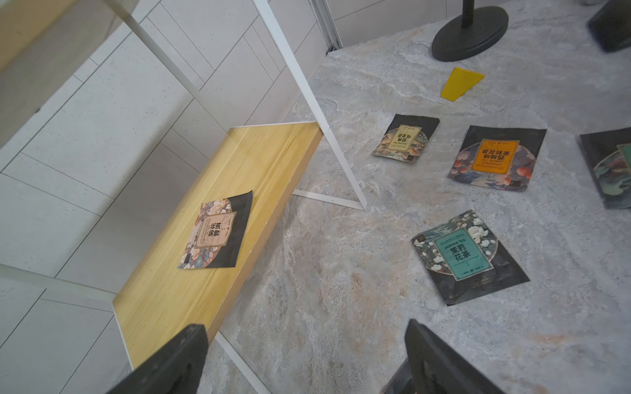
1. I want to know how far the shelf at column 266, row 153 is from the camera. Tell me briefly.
Approximately 25.9 cm.
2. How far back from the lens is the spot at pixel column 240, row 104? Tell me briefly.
Maybe 54.8 cm.
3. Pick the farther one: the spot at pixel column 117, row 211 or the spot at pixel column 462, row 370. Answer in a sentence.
The spot at pixel column 117, row 211, it's more distant.
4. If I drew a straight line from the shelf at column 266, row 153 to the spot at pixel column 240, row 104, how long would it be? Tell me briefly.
Roughly 36.0 cm.
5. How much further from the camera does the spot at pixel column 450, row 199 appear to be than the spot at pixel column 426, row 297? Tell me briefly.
About 3.8 cm further away.
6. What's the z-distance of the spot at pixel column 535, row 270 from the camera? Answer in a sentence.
It's roughly 21.7 cm from the lens.
